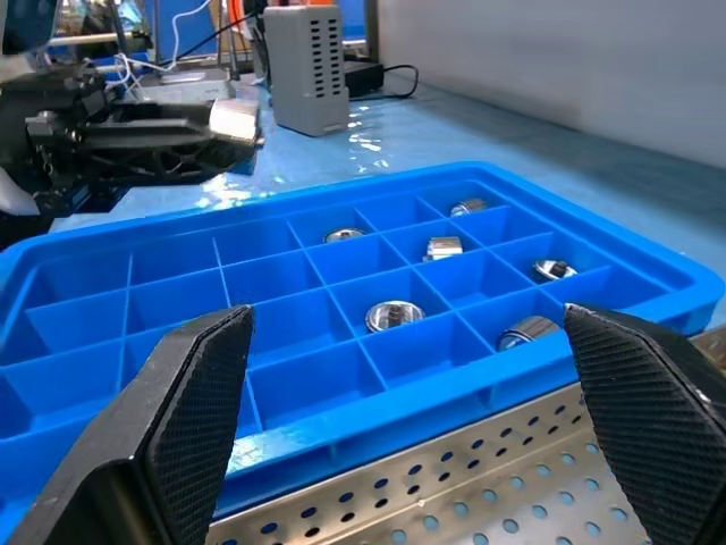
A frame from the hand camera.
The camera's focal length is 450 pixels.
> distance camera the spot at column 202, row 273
roughly 10.7 inches
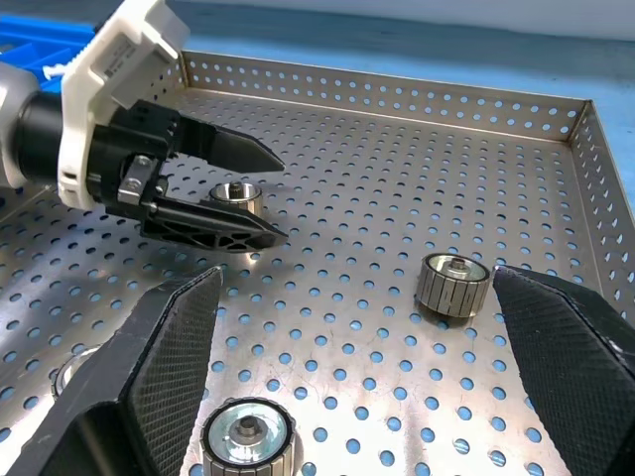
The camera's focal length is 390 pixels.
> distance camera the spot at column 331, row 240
roughly 10.3 inches
